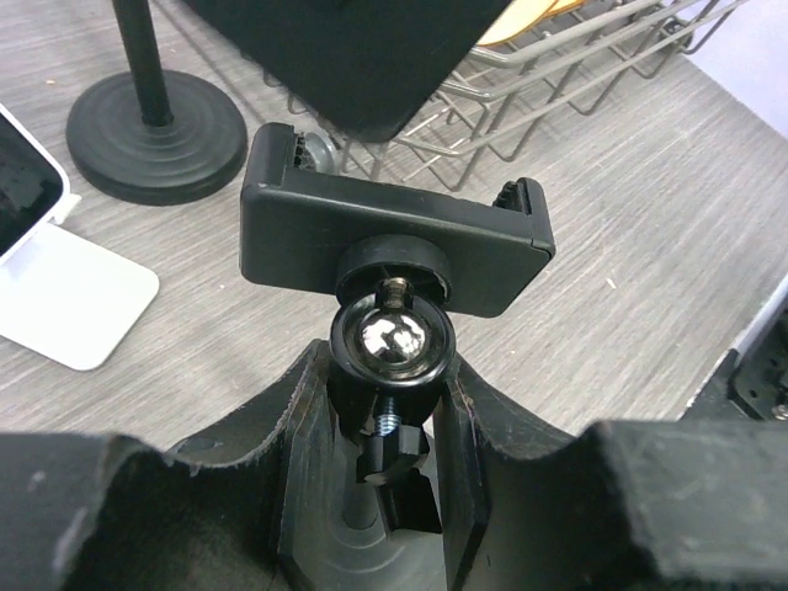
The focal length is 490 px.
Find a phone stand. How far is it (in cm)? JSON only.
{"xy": [72, 296], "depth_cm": 25.9}
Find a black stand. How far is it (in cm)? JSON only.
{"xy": [156, 138], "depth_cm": 30.7}
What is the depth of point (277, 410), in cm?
9.1
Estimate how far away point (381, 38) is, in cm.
11.6
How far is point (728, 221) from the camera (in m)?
0.439
